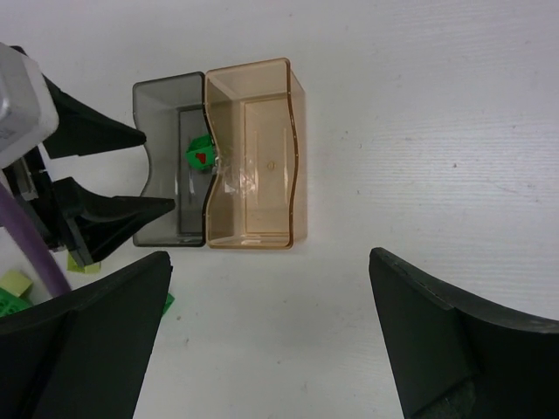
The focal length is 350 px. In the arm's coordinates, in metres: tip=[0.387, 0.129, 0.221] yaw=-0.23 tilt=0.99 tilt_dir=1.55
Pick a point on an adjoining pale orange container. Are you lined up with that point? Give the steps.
Adjoining pale orange container: pixel (255, 100)
Going straight down, the gripper lands at: (340, 247)
Offset right in the image ≈ -0.082 m
Offset up in the image ≈ 0.153 m
Image right, in the arm's axes = (cos(yaw), sin(yaw)) = (cos(-0.23), sin(-0.23)) = (0.974, -0.228)
Image up, in the arm's axes = (-sin(yaw), cos(yaw)) = (0.228, 0.974)
Move = offset right × image right + offset up × image up = -0.082 × (0.974, -0.228) + 0.153 × (0.228, 0.974) = (-0.045, 0.168) m
Goal = tip + move = (0.387, 0.129) + (-0.045, 0.168) = (0.342, 0.297) m
Distance to move = √((-0.045)² + 0.168²) = 0.174 m
Lined up (within 0.02 m)? 0.174 ≥ 0.02, so no
